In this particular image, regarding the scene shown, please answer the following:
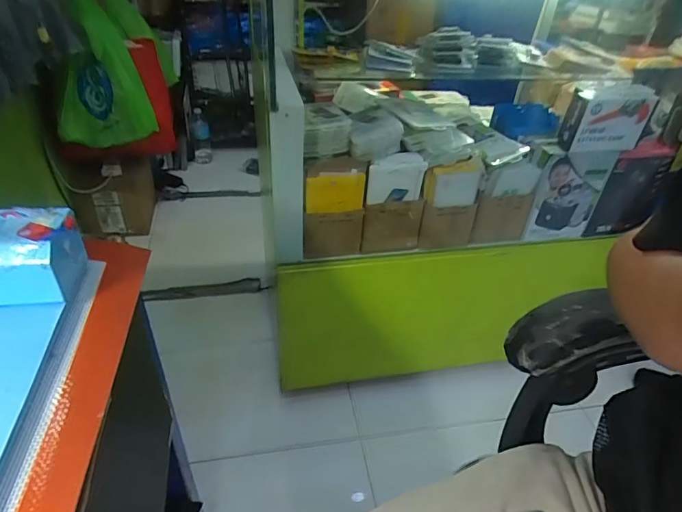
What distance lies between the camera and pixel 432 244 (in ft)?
3.04

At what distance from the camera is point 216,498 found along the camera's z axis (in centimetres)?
97.5

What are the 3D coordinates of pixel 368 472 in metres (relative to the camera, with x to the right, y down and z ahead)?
(0.065, 0.508, 1.052)

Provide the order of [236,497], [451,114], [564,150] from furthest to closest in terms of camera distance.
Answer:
[451,114], [236,497], [564,150]

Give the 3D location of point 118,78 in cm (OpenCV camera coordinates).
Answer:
(-64.0, -51.0, 128.9)

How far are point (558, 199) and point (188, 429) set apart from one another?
0.97 meters

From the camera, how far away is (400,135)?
805 mm

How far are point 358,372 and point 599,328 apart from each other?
749mm

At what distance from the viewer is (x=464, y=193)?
0.89 metres

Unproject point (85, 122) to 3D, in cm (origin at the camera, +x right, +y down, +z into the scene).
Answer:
(-75.9, -39.7, 133.2)

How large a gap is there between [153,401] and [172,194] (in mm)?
1710

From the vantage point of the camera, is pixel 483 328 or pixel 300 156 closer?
pixel 300 156

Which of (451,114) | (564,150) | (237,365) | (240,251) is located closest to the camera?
(564,150)

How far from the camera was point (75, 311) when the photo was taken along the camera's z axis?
0.966 feet

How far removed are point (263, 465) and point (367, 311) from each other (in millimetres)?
429

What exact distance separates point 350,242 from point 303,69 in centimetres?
36.4

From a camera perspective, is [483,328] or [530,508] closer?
[530,508]

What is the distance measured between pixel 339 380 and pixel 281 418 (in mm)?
175

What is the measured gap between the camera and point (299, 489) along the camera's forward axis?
101.8 cm

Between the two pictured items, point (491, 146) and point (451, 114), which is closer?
point (491, 146)

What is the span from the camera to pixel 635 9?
1.48 meters

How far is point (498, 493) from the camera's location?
397 millimetres

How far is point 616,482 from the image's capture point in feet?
1.18
